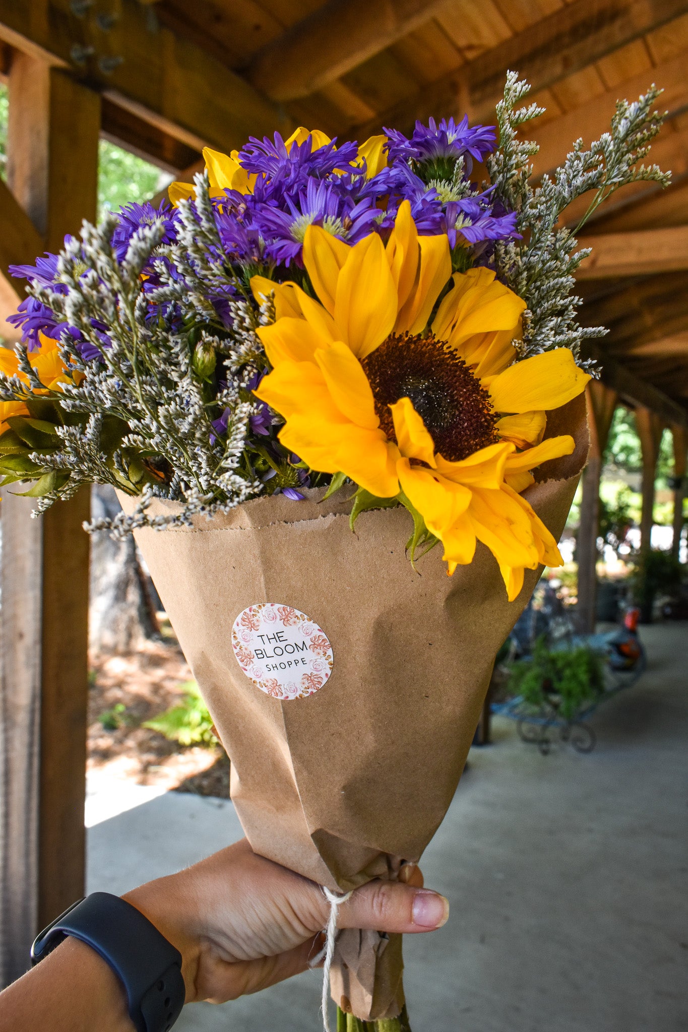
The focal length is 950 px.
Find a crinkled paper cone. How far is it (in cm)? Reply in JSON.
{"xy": [374, 692], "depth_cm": 45.6}
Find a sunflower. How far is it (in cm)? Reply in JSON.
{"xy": [419, 390], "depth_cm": 42.0}
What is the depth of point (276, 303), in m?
0.409
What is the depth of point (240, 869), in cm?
52.0
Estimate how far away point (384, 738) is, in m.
0.463
